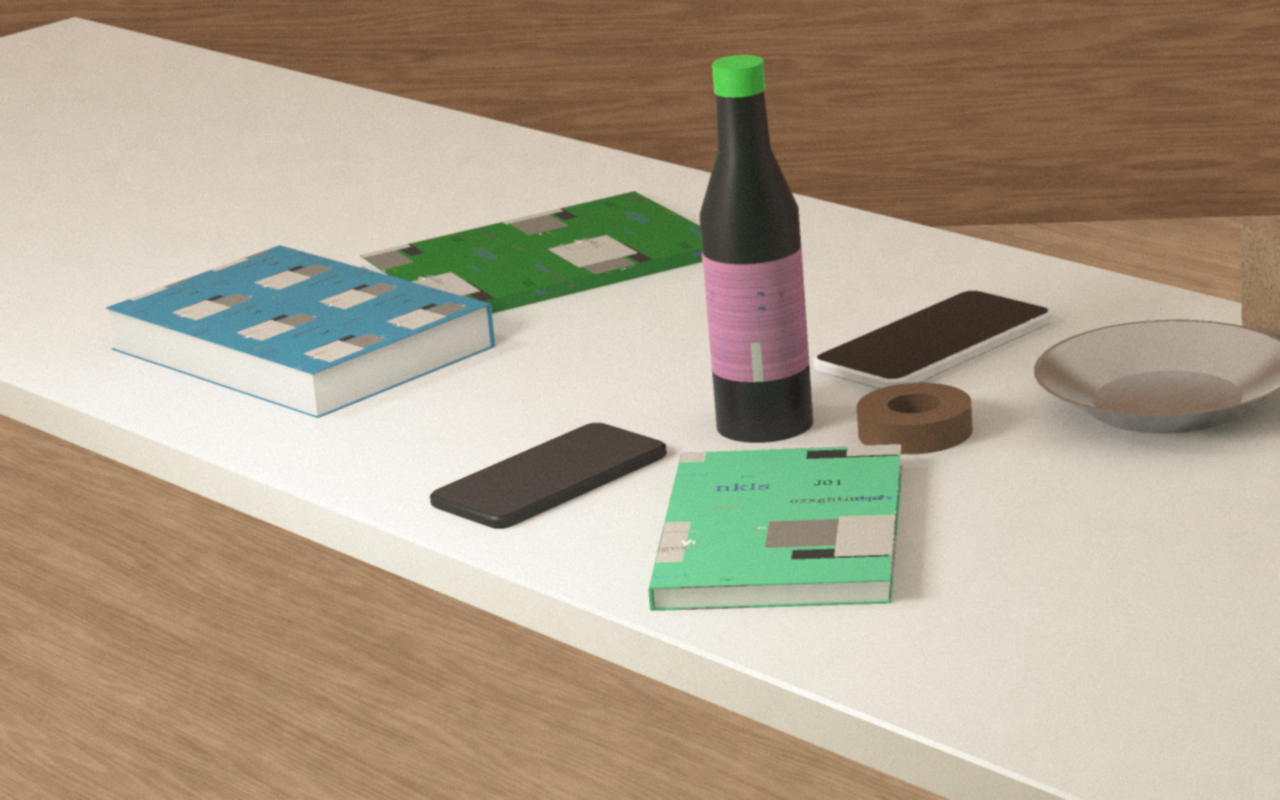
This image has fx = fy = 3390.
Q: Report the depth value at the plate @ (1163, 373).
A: About 6.9 ft from the camera.
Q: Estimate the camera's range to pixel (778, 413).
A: Maybe 6.7 ft.
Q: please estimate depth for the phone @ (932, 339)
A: Somewhere near 7.1 ft.
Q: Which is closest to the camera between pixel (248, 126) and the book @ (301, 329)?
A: Pretty sure it's the book @ (301, 329).
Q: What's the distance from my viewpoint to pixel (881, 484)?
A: Its depth is about 6.4 ft.
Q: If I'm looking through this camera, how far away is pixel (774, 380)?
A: 6.7 ft or so.
